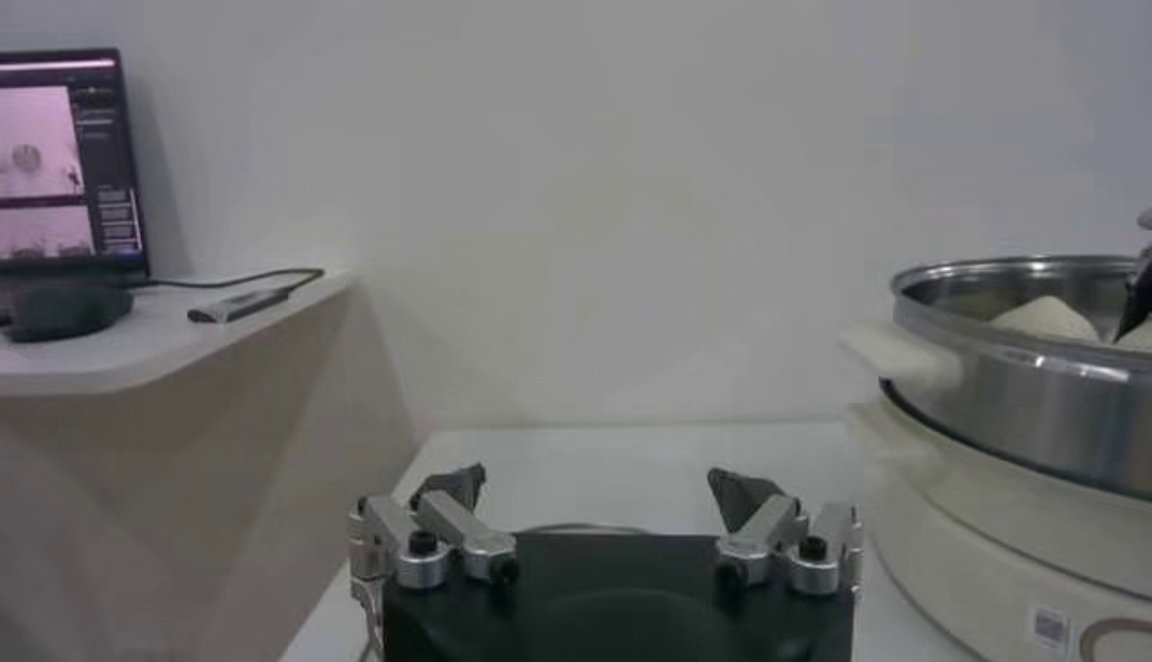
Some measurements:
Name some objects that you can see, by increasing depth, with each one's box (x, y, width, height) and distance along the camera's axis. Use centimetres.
1. silver metal steamer pot: [844, 255, 308, 245], 29.9 cm
2. white electric cooker: [851, 396, 301, 266], 34.0 cm
3. white steamed bun: [992, 297, 108, 45], 44.0 cm
4. white wall shelf: [0, 272, 353, 126], 44.6 cm
5. black computer mouse: [5, 282, 128, 62], 46.3 cm
6. laptop: [0, 49, 149, 244], 68.0 cm

